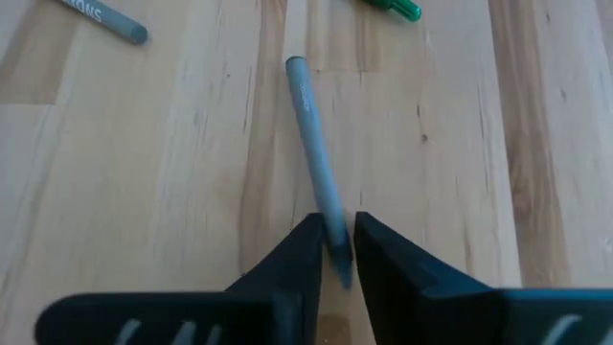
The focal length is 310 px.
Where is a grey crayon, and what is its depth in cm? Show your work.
Position in the image: (297, 65)
Endpoints: (293, 56), (349, 287)
Size in the image = √((349 - 293)² + (287 - 56)²) = 238 px
Real size ≈ 7.5 cm
Distance = focal length × real size / size in the image = 310 × 7.5 / 238 = 9.8 cm
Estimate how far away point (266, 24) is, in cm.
11.0
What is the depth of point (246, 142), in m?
0.101
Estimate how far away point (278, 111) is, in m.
0.103
